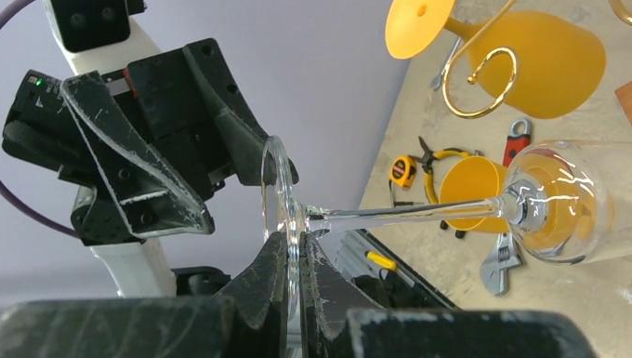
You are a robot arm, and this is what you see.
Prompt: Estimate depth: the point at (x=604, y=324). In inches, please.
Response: 18.3

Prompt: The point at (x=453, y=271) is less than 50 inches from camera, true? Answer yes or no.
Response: yes

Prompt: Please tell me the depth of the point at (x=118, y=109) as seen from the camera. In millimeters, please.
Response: 221

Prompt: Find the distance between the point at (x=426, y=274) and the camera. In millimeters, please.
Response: 717

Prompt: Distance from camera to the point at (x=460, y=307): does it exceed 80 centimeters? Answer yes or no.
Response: no

